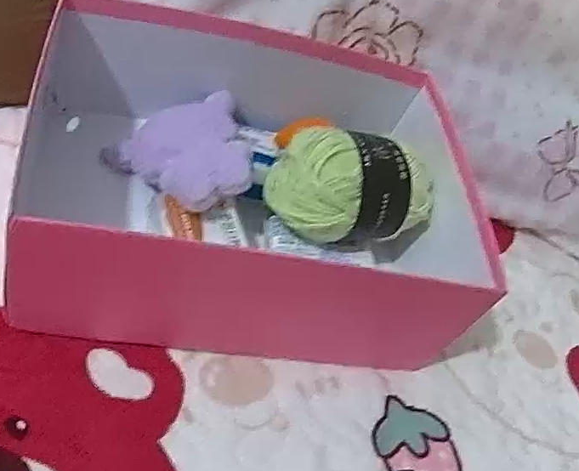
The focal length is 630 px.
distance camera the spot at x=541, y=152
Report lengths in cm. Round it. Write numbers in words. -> fifty-three centimetres
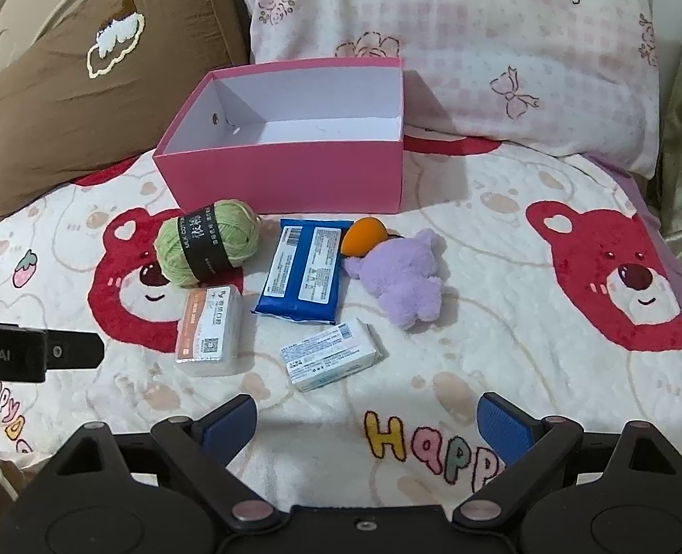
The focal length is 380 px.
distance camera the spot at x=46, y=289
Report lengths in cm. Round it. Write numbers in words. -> forty-four centimetres
